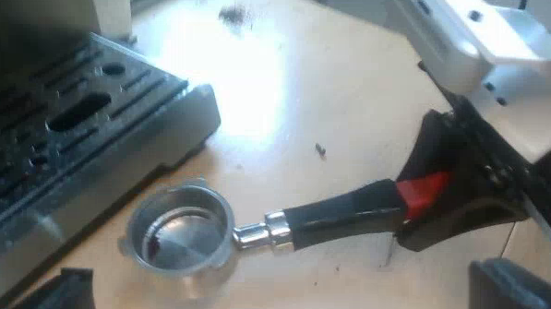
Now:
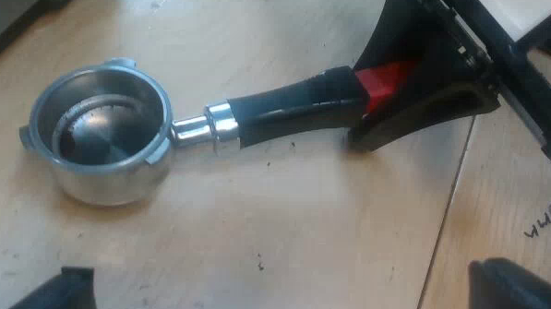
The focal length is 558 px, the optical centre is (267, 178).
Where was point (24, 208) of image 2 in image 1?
[132, 306]
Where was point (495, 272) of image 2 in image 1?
on the gripper
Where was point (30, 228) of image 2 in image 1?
out of view
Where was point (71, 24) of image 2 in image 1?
[179, 181]
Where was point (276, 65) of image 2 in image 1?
hidden
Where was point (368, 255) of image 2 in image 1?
out of view
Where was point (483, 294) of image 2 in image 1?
on the gripper
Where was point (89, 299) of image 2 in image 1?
on the gripper
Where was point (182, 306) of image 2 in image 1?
out of view
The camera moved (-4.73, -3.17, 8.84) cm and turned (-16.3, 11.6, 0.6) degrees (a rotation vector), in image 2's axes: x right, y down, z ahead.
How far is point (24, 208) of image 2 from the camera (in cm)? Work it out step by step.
In image 1: (132, 306)
Lens distortion: small
Corrected for the turn = (132, 306) rotated by (16.3, -11.6, -0.6) degrees = (10, 150)
Shift in y = 150 - 208 = -58 px
Pixels from centre = 150 - 178 = -28 px
Depth = (focal length * move down - pixels from centre * move ahead) / shift = (558 * (-3.17) - (-28) * 8.84) / (-58) = (-1768.86 - (-247.52)) / (-58) = -1521.34 / (-58) = 26.2 cm
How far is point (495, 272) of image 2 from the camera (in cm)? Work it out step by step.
In image 1: it moves with the camera, so can't triangulate
Depth: about 10.7 cm
